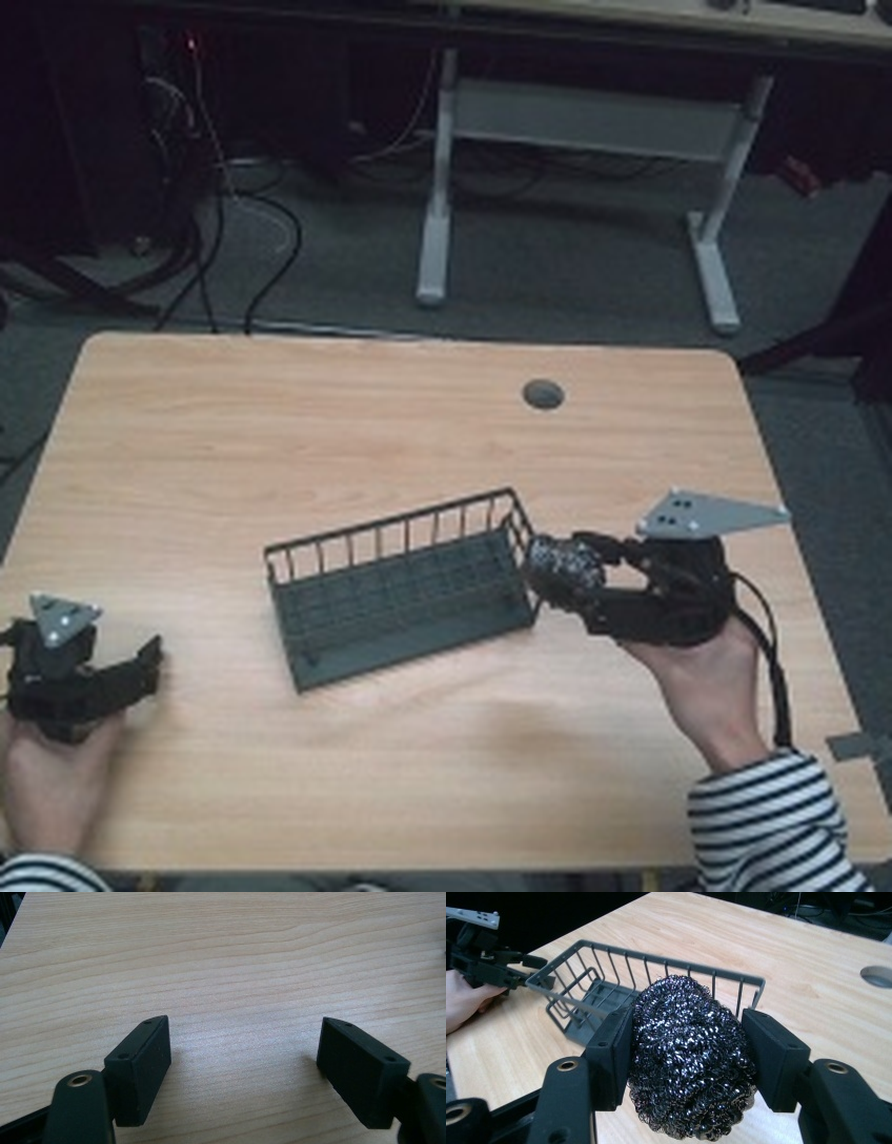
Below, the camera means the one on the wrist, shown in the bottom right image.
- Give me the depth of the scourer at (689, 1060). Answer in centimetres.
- 7.8 centimetres
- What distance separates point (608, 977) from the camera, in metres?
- 0.405 metres
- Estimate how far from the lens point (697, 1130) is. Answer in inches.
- 3.1 inches
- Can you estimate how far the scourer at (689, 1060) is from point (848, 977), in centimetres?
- 35.5 centimetres
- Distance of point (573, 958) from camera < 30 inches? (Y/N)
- Y
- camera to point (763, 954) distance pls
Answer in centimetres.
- 38.3 centimetres
